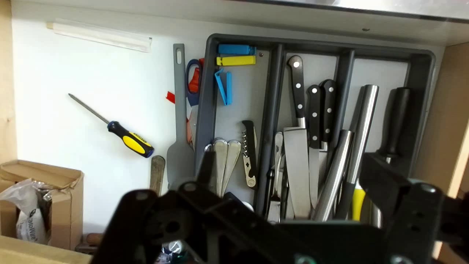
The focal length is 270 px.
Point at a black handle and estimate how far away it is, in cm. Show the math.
Pixel: (399, 96)
Edges: (387, 157), (401, 87)
Size in pixels = √((401 - 387)² + (157 - 87)²) = 71 px
Real size ≈ 11.1 cm
Distance = focal length · real size / size in pixels = 270 · 11.1 / 71 = 42.2 cm
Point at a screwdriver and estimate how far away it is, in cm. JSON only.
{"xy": [136, 143], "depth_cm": 50.0}
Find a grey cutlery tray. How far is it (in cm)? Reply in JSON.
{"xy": [334, 59], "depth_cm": 43.2}
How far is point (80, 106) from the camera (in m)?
0.527
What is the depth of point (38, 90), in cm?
53.4
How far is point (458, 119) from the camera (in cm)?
36.5
